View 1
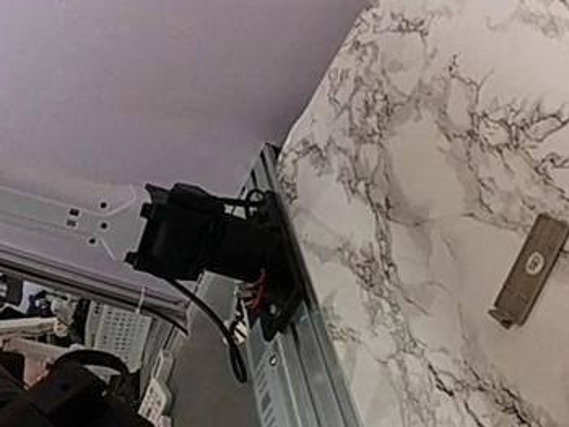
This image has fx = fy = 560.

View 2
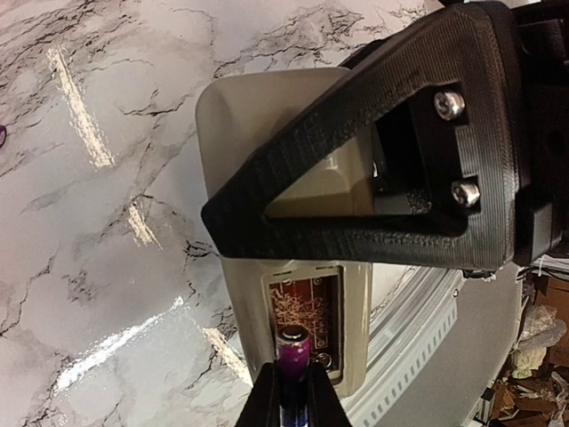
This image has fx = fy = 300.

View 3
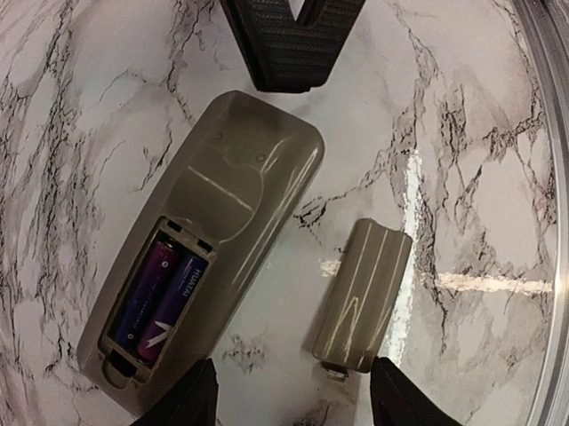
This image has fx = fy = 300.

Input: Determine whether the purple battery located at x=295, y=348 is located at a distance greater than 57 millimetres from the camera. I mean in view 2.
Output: Yes.
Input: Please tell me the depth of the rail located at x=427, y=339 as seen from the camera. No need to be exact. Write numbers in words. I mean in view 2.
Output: Two hundred seventy-nine millimetres.
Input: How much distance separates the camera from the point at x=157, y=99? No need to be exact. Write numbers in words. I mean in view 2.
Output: One hundred twenty-three millimetres.
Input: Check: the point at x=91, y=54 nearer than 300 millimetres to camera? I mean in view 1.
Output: No.
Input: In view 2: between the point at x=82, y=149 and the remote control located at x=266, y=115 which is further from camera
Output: The point at x=82, y=149.
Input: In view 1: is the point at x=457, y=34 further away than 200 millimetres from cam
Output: Yes.
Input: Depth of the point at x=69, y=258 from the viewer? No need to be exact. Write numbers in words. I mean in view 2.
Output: One hundred eight millimetres.
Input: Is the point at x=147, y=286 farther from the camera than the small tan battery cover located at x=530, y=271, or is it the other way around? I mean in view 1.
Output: The point at x=147, y=286.
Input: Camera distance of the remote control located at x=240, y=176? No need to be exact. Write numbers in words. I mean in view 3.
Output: Ninety-seven millimetres.
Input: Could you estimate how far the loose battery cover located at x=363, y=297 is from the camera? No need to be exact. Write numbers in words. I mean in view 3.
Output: One hundred five millimetres.
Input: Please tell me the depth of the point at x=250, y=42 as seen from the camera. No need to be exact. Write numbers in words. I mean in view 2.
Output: One hundred forty-five millimetres.
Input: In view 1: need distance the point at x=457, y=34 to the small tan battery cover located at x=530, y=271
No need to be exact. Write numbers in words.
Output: Two hundred twenty-three millimetres.
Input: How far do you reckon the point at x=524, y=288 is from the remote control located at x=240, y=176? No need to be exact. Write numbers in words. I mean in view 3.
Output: One hundred thirty-five millimetres.
